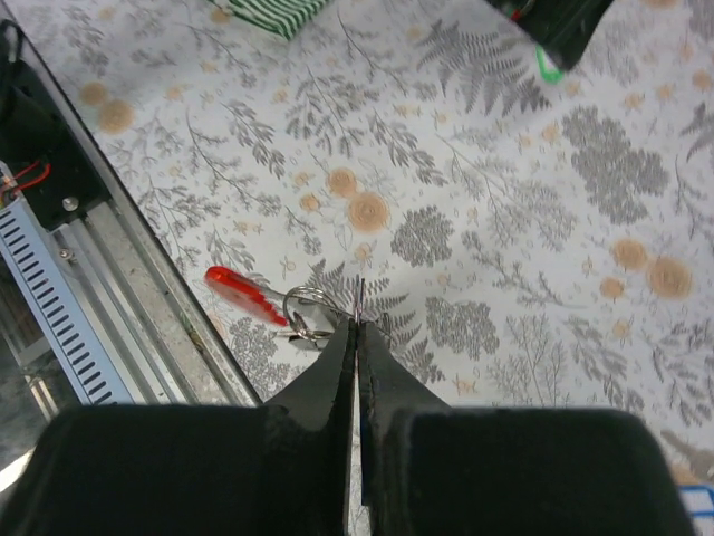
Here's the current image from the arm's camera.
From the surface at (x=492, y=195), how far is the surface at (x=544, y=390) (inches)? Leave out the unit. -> 7.4
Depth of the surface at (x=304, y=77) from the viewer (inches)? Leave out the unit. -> 18.3
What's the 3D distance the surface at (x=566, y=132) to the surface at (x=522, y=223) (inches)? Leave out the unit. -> 4.4
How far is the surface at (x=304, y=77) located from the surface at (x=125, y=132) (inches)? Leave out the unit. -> 7.8
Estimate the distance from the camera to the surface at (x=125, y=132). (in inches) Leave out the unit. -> 18.0
